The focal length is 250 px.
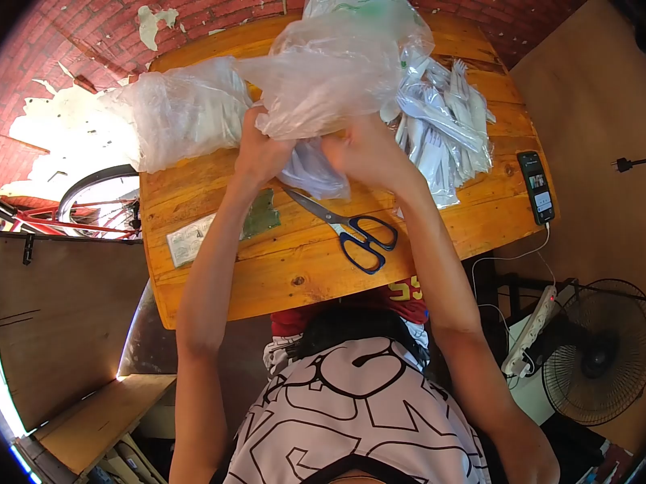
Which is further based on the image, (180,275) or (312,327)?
(312,327)

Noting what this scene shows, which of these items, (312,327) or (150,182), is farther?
(312,327)

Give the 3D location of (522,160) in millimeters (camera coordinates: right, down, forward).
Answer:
(416, -173, 374)

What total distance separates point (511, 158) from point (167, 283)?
69.4cm

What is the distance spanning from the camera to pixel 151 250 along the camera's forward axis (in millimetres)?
351

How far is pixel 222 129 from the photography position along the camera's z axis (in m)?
0.330

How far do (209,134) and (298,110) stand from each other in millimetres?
237

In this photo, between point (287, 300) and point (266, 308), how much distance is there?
35 millimetres

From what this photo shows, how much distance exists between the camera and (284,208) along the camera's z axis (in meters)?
0.364

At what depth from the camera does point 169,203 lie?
1.170ft

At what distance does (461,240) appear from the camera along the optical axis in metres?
0.375

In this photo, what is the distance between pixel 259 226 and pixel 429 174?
0.875ft

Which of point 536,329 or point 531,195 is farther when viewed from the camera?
point 536,329

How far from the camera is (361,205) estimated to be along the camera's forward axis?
0.368 m

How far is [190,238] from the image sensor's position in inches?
13.54

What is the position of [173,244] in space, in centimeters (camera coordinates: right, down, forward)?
(-23.7, 0.4, 34.4)

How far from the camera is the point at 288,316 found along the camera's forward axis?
1.528 feet

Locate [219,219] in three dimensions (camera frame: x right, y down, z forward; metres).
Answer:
(-0.128, -0.028, 0.289)

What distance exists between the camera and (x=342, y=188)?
31.7 centimetres

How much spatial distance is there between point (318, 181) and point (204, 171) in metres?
0.193

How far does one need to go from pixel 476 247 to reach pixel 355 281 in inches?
8.80
